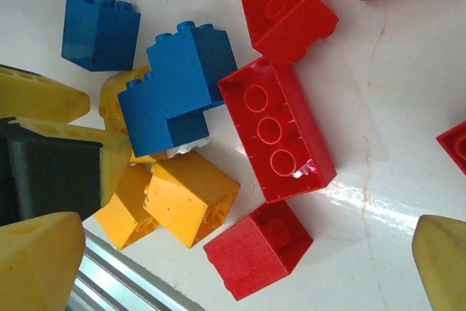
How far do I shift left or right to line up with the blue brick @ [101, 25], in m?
Left by 0.086 m
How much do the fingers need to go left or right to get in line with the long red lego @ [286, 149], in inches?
Right by 0.7 in
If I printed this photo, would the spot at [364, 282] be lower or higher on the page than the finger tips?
Lower
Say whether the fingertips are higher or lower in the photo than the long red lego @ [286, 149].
Lower
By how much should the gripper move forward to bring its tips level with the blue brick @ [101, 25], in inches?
Approx. 5.0 in
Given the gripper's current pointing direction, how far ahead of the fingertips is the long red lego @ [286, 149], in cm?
Approx. 6.0 cm
